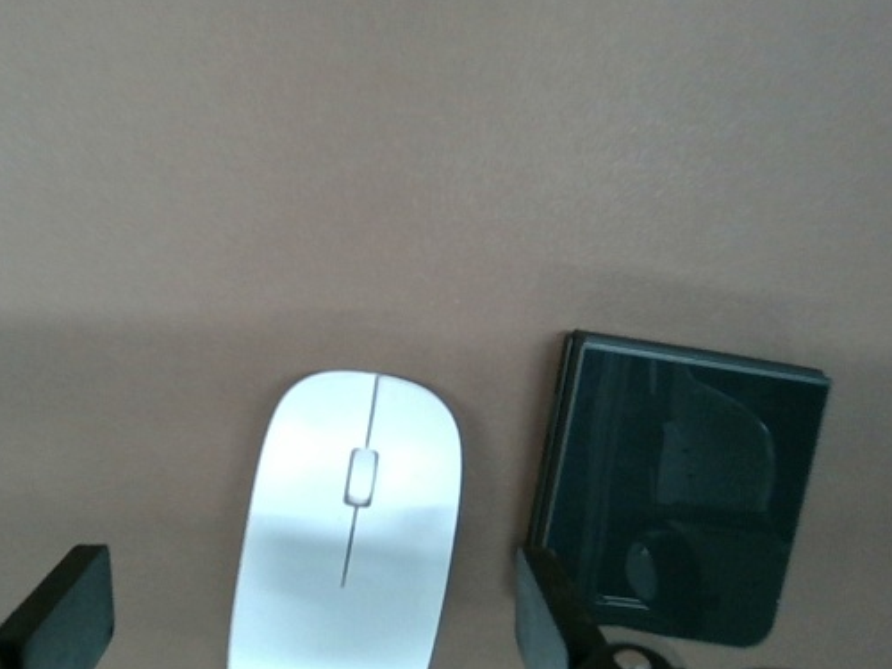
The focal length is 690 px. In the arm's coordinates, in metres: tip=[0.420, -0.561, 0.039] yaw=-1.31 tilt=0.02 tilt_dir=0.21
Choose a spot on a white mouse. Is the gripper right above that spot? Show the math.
White mouse: pixel (355, 502)
Spot straight below the gripper: (319, 570)
Error right in the image ~ 0.010 m
Error up in the image ~ 0.018 m
Image right, in the arm's axes = (cos(yaw), sin(yaw)) = (cos(-1.31), sin(-1.31)) = (0.258, -0.966)
Image up, in the arm's axes = (-sin(yaw), cos(yaw)) = (0.966, 0.258)
Move = error right * image right + error up * image up = 0.010 * (0.258, -0.966) + 0.018 * (0.966, 0.258) = (0.020, -0.005) m
Goal = tip + move = (0.420, -0.561) + (0.020, -0.005) = (0.440, -0.566) m
Distance to move = sqrt(0.020**2 + (-0.005)**2) = 0.021 m
Lined up (within 0.02 m)? 0.021 >= 0.02, so no
